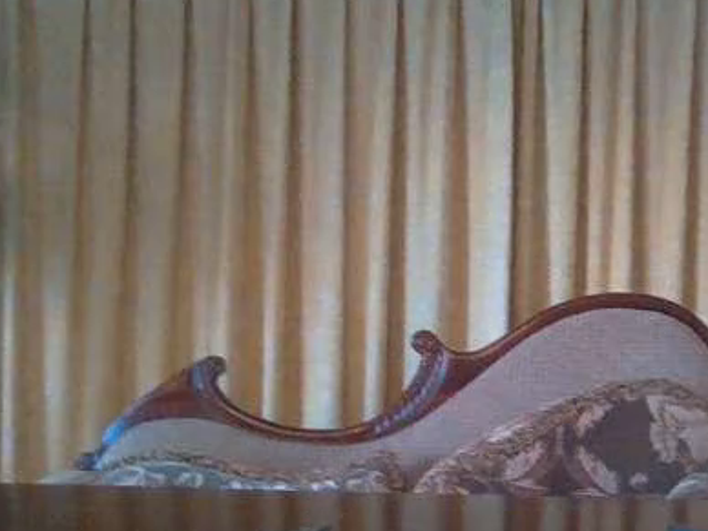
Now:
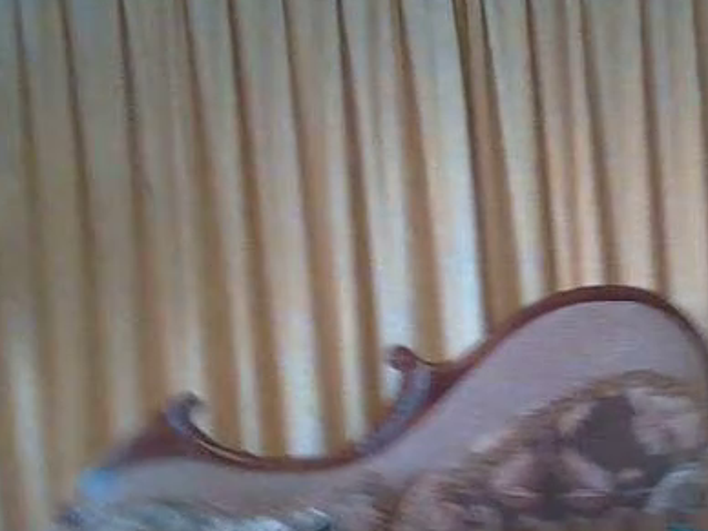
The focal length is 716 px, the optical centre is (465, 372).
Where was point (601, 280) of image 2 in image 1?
[629, 288]
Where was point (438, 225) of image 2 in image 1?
[474, 218]
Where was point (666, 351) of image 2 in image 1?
[687, 363]
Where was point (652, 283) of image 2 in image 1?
[679, 298]
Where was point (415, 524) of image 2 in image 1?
[423, 506]
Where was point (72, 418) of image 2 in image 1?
[96, 369]
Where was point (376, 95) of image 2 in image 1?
[427, 85]
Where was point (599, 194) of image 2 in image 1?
[635, 205]
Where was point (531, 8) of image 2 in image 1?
[589, 15]
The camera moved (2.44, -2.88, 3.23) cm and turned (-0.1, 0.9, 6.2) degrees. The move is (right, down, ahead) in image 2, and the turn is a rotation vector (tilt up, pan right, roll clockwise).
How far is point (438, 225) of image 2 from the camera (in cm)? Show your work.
In image 1: (474, 218)
Lens distortion: small
Without the rotation = (474, 218) rotated by (0.1, -0.9, -6.2) degrees = (446, 217)
Parallax in x = 446 - 438 = 8 px, too small to triangulate
Depth by eye ≈ 231.0 cm
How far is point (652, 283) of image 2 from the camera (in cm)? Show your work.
In image 1: (679, 298)
Lens distortion: small
Without the rotation = (679, 298) rotated by (0.1, -0.9, -6.2) degrees = (658, 275)
Parallax in y = 275 - 283 = -8 px, too small to triangulate
Depth by eye ≈ 236.4 cm
